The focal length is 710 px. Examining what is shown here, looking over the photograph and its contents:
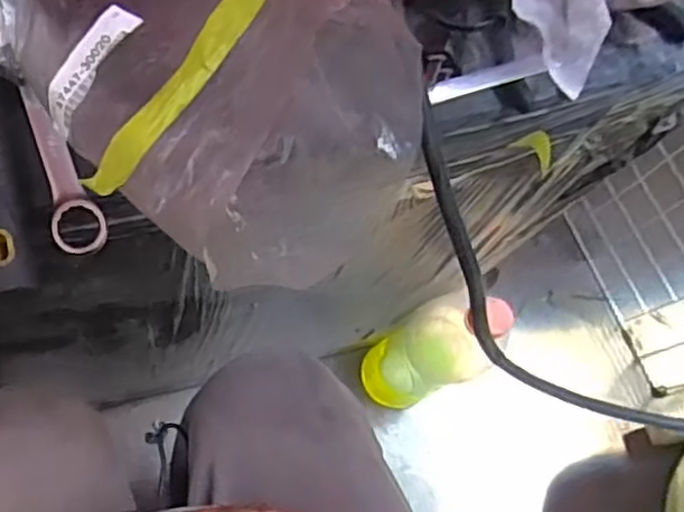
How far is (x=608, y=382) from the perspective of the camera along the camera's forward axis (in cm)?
105.6

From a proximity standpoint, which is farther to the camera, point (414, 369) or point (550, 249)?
point (550, 249)

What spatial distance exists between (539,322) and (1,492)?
2.707 ft

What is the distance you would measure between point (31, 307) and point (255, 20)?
0.29m

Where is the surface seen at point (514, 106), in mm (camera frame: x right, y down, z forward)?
(85, -78, 428)

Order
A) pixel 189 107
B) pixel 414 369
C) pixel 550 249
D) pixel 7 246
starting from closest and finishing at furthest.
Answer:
pixel 189 107
pixel 7 246
pixel 414 369
pixel 550 249

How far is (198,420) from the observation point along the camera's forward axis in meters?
0.47

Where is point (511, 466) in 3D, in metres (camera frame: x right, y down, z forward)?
(0.206, 0.278, 0.982)

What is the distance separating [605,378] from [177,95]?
3.017 ft

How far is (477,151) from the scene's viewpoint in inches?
17.99

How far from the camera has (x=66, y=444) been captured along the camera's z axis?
427 millimetres

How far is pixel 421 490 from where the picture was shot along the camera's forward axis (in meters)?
0.97

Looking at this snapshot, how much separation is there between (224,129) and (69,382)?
574mm

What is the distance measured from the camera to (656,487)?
0.99 metres

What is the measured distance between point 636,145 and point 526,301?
56.2cm

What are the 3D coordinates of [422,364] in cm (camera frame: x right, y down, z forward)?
(8.0, 12.5, 82.9)

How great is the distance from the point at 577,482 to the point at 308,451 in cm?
72.6

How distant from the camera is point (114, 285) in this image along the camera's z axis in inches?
18.77

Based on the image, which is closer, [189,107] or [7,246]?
[189,107]

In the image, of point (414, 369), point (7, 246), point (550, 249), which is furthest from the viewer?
point (550, 249)

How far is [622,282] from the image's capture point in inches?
42.04

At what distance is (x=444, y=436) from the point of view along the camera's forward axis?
986 mm
